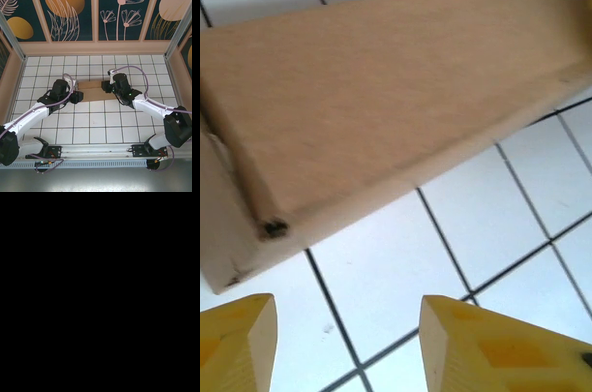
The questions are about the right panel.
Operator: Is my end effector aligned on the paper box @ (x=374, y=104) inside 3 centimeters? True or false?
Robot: false
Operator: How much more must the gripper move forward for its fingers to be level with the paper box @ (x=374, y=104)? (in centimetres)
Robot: Looks like 3.1 centimeters.
